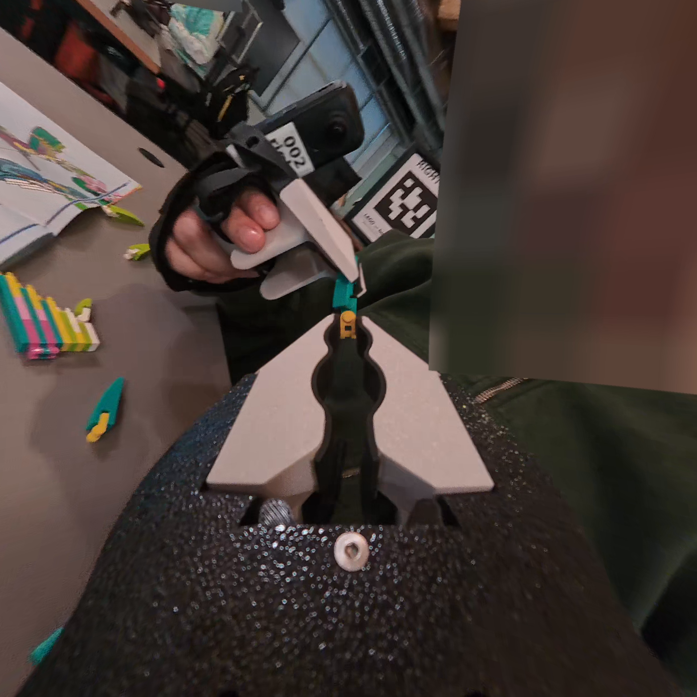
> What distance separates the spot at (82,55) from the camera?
1949 mm
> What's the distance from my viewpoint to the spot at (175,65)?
2222 mm
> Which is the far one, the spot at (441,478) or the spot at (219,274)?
the spot at (219,274)
